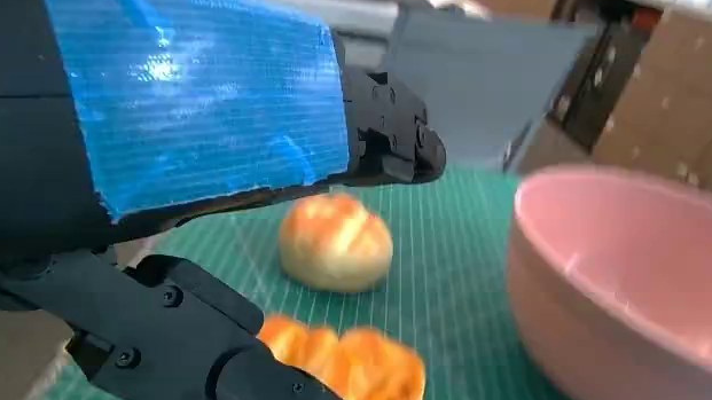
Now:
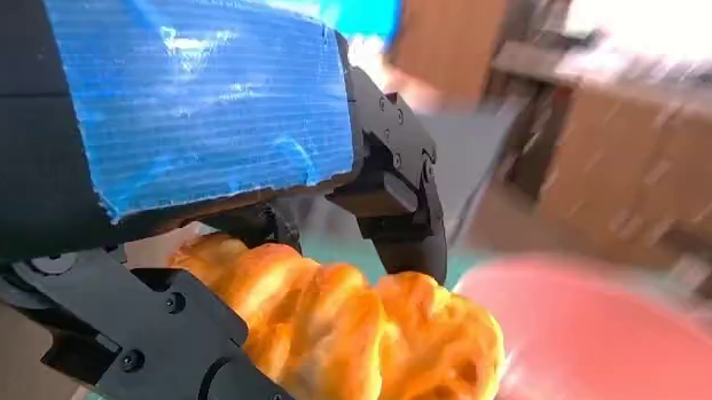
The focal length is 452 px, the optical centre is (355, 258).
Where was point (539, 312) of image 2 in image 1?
[610, 220]
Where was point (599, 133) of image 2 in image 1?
[682, 66]
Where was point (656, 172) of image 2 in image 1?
out of view
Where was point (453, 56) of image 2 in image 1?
out of view
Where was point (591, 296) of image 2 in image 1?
[671, 207]
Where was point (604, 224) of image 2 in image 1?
[670, 169]
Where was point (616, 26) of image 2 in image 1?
out of view
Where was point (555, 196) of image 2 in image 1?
[619, 136]
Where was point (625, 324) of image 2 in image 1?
[705, 240]
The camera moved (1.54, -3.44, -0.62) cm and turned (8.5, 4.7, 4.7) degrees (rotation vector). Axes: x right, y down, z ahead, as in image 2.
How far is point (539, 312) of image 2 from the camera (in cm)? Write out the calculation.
Match in image 1: (610, 220)
Lens distortion: small
With the camera's turn undone = (610, 220) rotated by (-8.5, -4.7, -4.7) degrees = (561, 269)
Shift in y = 269 - 312 = -43 px
Pixels from centre = 269 - 258 = 11 px
Depth = (focal length * move down - pixels from centre * move ahead) / shift = (452 * (-3.44) - 11 * (-0.62)) / (-43) = (-1554.88 - (-6.82)) / (-43) = -1548.06 / (-43) = 36.0 cm
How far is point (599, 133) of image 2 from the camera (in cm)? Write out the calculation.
Match in image 1: (682, 66)
Lens distortion: small
With the camera's turn undone = (682, 66) rotated by (-8.5, -4.7, -4.7) degrees = (602, 127)
Shift in y = 127 - 133 = -6 px, too small to triangulate
Depth: about 225.2 cm
